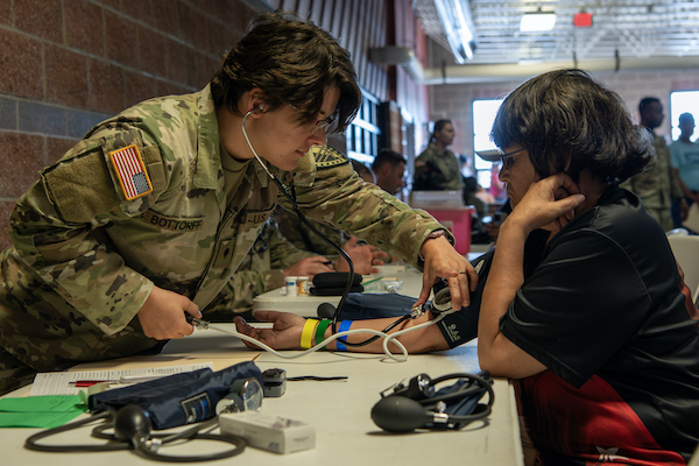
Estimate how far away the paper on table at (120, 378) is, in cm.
108.9
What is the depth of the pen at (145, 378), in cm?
104.8
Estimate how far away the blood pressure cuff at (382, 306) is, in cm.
155.7
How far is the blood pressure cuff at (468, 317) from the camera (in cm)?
127.1
